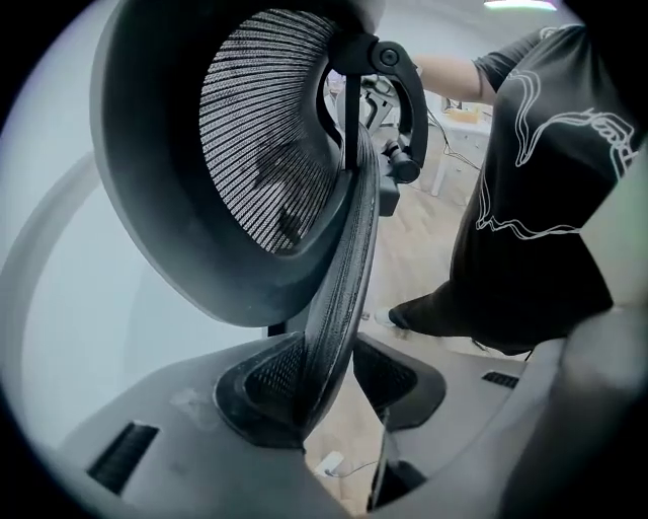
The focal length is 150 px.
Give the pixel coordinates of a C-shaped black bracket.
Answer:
(405, 91)

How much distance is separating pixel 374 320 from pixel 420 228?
89.1 centimetres

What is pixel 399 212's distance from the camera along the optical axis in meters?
1.351

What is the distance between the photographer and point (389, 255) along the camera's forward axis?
3.860ft

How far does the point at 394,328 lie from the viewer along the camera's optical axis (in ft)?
2.964

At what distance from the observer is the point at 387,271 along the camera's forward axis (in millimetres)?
1121

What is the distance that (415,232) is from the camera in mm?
1206

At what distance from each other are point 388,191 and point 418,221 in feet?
4.264

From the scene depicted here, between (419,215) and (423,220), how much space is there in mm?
68

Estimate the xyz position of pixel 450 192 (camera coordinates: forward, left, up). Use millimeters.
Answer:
(1315, -1356, 731)

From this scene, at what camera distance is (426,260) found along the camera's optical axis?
107.2 cm

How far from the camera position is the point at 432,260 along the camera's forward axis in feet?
3.471

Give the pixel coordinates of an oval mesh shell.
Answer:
(264, 141)

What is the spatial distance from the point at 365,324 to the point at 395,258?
560 millimetres

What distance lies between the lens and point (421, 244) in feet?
3.746

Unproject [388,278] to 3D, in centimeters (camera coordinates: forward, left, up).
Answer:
(109.5, -47.1, -14.4)
